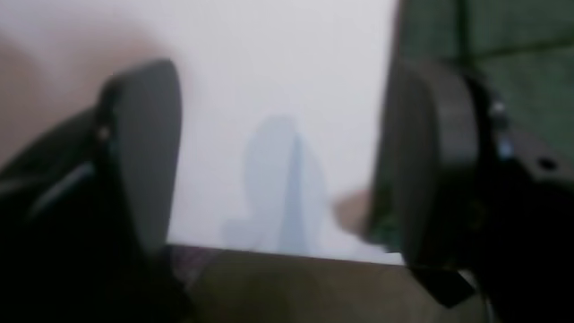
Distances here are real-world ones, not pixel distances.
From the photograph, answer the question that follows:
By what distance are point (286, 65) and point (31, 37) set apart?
117 mm

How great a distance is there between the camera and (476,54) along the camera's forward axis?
7.13 inches

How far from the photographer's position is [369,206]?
0.206 meters

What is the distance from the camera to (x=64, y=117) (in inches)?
8.70

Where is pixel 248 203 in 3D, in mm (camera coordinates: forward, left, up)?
(216, 17, -18)

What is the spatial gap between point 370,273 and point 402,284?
1.4cm

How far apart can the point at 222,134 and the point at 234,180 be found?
21 millimetres

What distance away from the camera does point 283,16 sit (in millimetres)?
193

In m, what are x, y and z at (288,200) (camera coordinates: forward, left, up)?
(0.212, -0.001, -0.017)

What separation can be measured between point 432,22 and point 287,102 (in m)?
0.065

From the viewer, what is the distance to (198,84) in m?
0.206

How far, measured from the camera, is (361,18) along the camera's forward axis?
188mm

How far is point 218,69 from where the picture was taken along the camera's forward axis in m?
0.203

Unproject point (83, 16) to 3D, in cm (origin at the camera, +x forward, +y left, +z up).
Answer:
(20.9, 8.9, 6.4)

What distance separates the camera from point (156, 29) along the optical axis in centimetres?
20.4

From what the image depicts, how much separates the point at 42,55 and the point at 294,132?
119mm

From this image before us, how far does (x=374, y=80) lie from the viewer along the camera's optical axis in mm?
193

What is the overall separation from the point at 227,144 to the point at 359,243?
0.071 m
